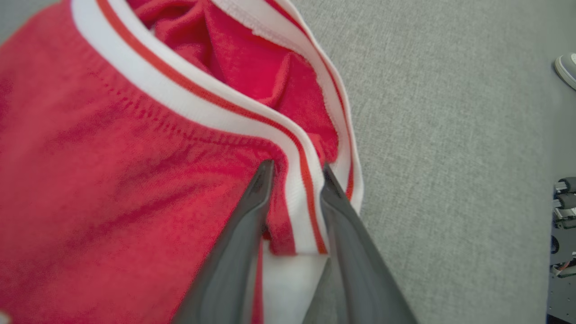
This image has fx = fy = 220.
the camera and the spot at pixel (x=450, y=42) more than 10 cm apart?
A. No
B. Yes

B

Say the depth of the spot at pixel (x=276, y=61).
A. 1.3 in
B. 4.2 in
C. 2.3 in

B

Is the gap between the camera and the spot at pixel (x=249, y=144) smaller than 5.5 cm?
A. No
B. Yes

A

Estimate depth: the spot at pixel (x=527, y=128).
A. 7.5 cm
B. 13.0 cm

B

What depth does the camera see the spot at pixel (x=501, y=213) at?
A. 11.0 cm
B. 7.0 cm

A

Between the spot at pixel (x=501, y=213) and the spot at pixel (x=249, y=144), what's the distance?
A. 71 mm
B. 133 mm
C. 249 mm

B

